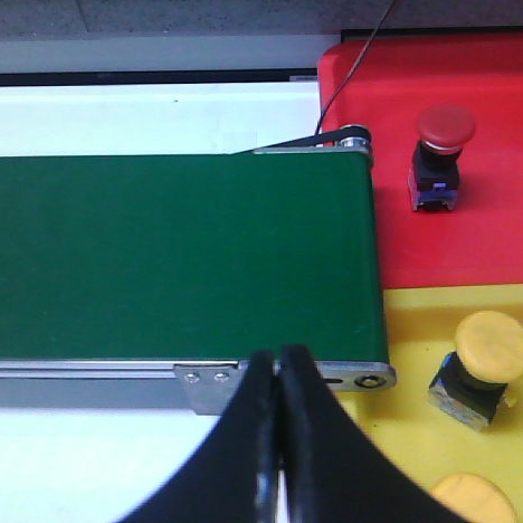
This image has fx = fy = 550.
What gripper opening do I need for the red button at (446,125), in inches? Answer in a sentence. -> Width-wise, the red button at (446,125) comes in at 1.4 inches.
